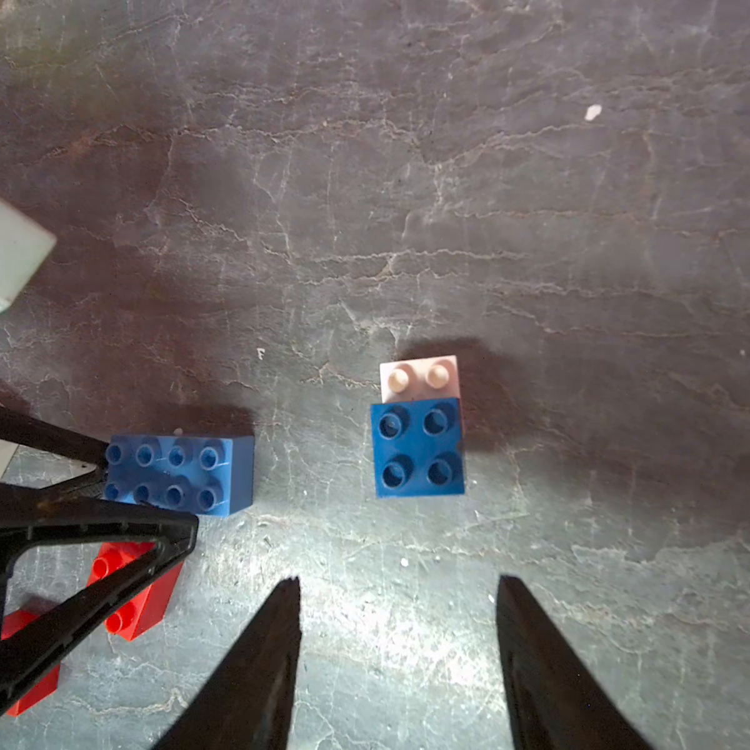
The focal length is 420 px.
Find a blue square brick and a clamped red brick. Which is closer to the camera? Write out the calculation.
Blue square brick: at (419, 428), depth ≈ 15.1 cm
Clamped red brick: at (139, 615), depth ≈ 19.0 cm
Comparison: 15.1 < 19.0
Answer: blue square brick
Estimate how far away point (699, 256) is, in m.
0.17
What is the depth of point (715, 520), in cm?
16.4
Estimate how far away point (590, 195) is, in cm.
18.3
